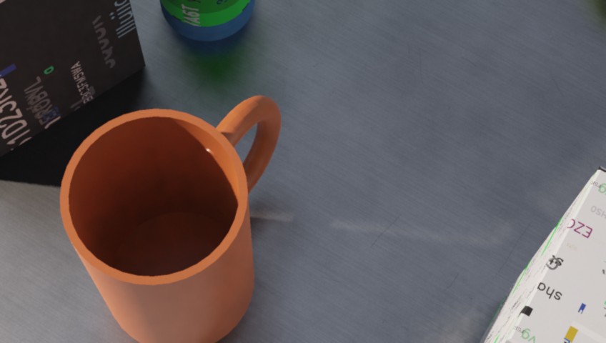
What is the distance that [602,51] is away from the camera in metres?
0.545

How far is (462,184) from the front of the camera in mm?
519

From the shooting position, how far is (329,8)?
0.551m

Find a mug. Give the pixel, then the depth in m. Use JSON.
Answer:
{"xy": [170, 218], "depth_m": 0.506}

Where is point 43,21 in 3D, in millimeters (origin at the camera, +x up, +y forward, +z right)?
(60, 449, -104)

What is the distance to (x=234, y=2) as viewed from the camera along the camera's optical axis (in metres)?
0.518

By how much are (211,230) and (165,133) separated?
0.092 metres

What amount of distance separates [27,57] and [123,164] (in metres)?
0.068

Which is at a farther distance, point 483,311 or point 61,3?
point 483,311

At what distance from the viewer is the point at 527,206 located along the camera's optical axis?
0.515 meters

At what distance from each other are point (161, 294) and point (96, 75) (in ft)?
0.499

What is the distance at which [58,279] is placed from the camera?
1.635 feet

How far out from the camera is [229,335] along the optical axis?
491 mm

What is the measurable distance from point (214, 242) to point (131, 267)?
0.126 ft

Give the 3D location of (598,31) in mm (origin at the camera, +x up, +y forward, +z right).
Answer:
(69, 549, 145)

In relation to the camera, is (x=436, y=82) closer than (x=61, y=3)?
No

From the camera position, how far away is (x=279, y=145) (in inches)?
20.63

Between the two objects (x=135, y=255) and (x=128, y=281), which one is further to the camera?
(x=135, y=255)
